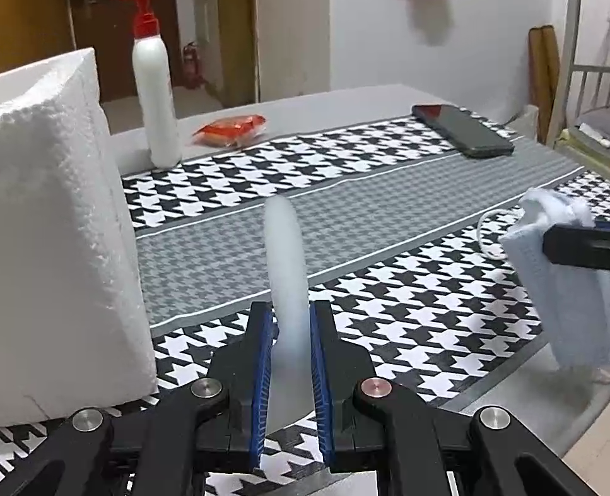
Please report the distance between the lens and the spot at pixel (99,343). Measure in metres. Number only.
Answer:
0.155
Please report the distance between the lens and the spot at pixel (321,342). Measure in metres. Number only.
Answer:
0.102
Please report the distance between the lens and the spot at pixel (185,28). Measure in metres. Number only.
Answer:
3.243
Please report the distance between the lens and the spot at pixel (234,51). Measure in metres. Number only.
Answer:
2.562
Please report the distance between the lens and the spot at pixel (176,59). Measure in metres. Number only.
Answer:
3.393
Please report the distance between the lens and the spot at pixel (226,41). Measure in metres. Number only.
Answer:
2.521
